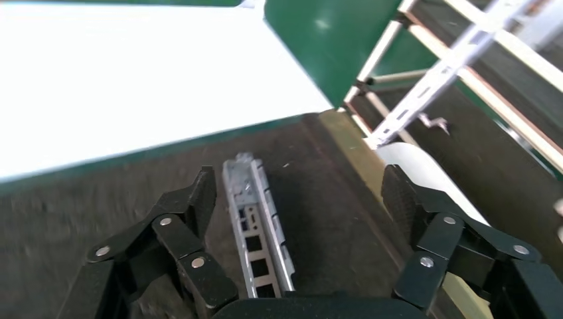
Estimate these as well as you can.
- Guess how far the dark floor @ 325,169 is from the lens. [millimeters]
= 322
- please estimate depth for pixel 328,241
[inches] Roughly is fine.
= 11
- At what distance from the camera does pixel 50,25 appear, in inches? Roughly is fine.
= 15
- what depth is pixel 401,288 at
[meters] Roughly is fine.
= 0.08
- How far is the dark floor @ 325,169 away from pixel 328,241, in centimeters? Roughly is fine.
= 8
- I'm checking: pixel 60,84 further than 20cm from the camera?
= Yes
